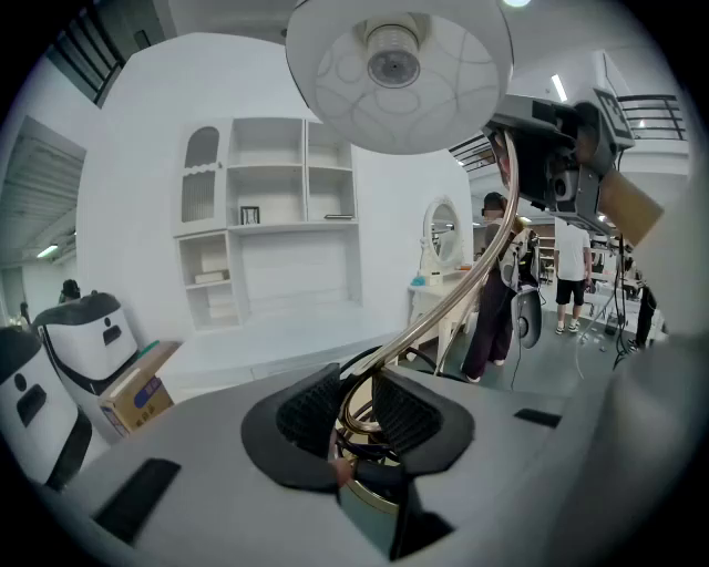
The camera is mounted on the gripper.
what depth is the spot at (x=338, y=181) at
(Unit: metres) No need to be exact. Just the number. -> 1.01
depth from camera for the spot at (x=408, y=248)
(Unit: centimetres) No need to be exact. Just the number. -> 142
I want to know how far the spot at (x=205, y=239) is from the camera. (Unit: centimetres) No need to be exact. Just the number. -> 73
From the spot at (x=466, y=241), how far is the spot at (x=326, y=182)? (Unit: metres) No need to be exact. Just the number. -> 1.73
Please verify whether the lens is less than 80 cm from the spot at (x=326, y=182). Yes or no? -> No.
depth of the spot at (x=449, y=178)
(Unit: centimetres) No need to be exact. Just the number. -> 154
